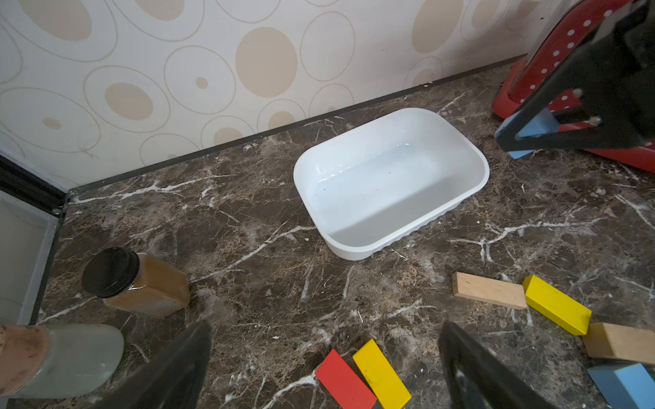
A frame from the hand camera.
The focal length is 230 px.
**Should a gripper that must stay clear of the spice bottle near (x=137, y=283) avoid moving left from the red bar near (x=351, y=394), as seen by the camera?**
yes

**Which side of the black lid is the red bar near (x=351, y=394) not on, left or right?**
left

**If you edit the photo so the yellow bar near (x=383, y=379) and the black lid trade places, would the black lid then be on the left or right of the yellow bar near (x=383, y=379)?**
right

**Measuring distance in pixels from the image's bottom edge, which of the yellow bar near (x=383, y=379) or the black lid is farther?**
the black lid

**If the image were rotated by four quarter turns, would the spice bottle near (x=137, y=283) sit on the left or right?**
left

**If the items were listed from top to bottom as they appear in the image, would the spice bottle near (x=137, y=283) come before the yellow bar near (x=383, y=379)?**
yes

